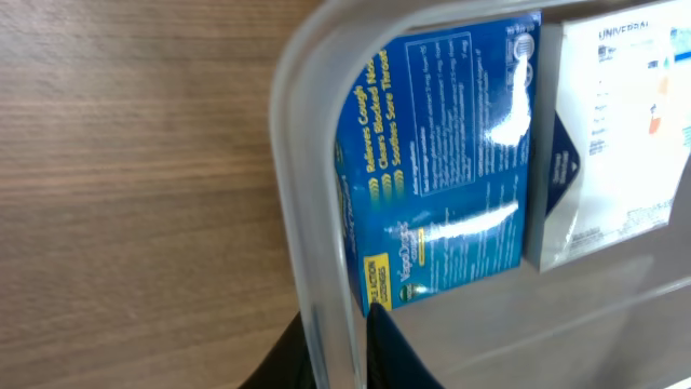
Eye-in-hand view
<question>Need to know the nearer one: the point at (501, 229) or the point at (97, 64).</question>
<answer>the point at (97, 64)</answer>
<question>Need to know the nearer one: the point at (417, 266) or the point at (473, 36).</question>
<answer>the point at (473, 36)</answer>
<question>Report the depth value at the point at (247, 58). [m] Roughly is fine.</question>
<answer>0.13 metres</answer>
